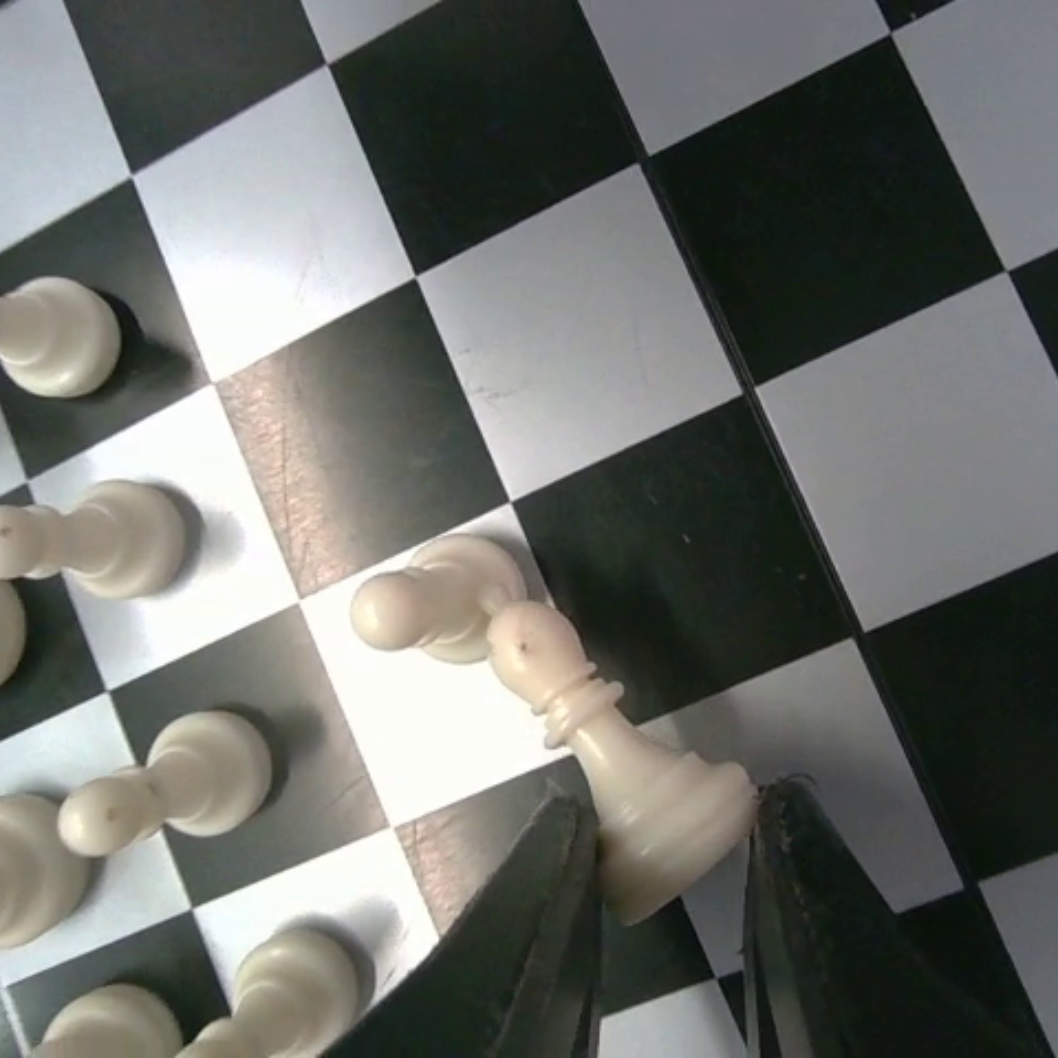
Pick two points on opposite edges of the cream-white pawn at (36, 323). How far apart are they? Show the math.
Physical size ≈ 1.5 cm
Opposite edges: (35, 392), (38, 278)
Apparent size = sqrt((38 - 35)^2 + (392 - 278)^2) = 114 px
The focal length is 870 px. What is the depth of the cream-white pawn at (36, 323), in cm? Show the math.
Depth = focal length * physical size / apparent size = 870 * 1.5 / 114 = 11.4 cm
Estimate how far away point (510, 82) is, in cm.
10.9
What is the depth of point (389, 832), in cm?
11.0
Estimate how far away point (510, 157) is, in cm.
10.8
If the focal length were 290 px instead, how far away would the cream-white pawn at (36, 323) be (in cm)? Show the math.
Depth = focal length * physical size / apparent size = 290 * 1.5 / 114 = 3.8 cm
